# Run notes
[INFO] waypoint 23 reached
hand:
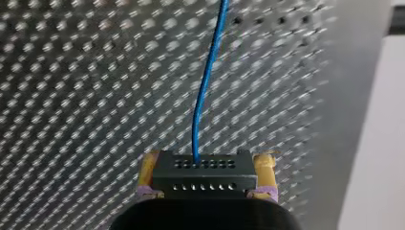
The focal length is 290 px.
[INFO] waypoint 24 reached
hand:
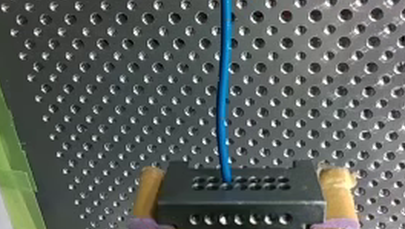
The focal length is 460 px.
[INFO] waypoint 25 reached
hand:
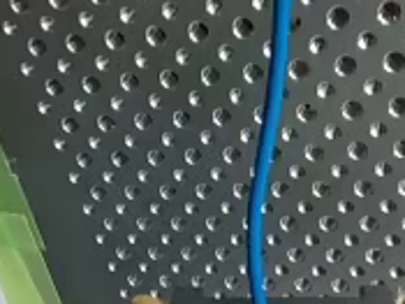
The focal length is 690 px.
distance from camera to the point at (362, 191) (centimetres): 31.5
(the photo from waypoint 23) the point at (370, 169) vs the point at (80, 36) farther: point at (370, 169)
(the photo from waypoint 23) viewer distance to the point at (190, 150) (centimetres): 32.9
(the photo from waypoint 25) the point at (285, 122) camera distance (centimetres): 30.8
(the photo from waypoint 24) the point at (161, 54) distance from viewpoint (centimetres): 35.5
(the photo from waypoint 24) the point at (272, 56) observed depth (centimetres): 34.0
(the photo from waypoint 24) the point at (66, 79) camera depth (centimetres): 38.8
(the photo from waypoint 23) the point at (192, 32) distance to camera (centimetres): 26.5
